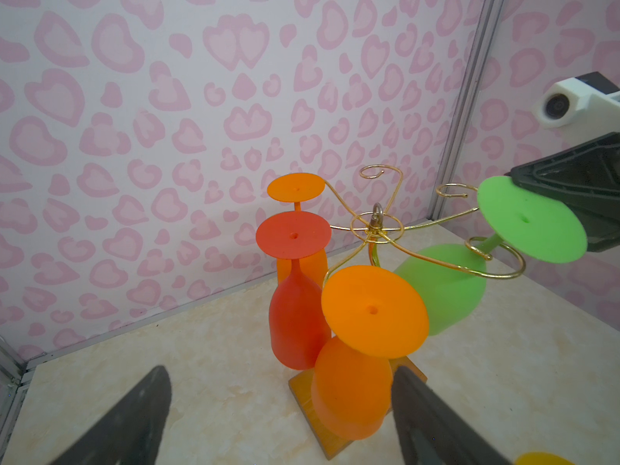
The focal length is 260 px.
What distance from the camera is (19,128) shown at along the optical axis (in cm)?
35.0

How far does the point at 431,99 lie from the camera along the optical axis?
0.721 metres

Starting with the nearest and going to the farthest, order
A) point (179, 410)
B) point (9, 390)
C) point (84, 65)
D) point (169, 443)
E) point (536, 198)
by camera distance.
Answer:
point (536, 198) < point (84, 65) < point (169, 443) < point (179, 410) < point (9, 390)

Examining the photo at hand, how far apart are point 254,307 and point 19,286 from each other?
1.536 ft

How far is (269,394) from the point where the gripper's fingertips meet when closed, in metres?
0.437

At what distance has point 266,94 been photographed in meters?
0.519

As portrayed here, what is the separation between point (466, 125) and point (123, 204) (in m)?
0.890

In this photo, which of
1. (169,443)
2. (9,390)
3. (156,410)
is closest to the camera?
(156,410)

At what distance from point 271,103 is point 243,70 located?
78 mm

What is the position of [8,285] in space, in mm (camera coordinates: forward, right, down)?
(427, -578, 95)

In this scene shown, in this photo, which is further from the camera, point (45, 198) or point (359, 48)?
point (359, 48)

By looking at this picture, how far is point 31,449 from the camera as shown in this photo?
374mm

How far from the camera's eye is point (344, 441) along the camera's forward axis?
0.398m

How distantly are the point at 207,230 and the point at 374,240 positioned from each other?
0.422 m

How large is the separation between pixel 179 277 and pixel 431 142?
76.8 cm

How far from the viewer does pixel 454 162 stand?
2.760ft

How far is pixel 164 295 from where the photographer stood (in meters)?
0.600

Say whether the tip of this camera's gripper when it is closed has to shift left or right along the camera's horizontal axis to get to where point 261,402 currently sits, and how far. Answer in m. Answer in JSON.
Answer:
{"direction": "left", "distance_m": 0.075}

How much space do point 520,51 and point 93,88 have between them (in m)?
0.879

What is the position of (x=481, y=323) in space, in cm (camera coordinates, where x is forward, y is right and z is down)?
(59.8, 35.6, 18.0)

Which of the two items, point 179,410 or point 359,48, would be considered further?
point 359,48

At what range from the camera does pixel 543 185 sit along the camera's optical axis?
228mm

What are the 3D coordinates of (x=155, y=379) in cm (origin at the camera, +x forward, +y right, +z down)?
(7.9, -5.1, 4.5)

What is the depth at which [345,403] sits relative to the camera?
0.807 feet

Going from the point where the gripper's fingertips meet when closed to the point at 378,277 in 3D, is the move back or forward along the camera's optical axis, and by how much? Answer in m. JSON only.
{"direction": "forward", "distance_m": 0.129}

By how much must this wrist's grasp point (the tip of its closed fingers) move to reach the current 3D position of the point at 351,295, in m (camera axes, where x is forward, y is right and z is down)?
(0.116, 0.044, -0.005)
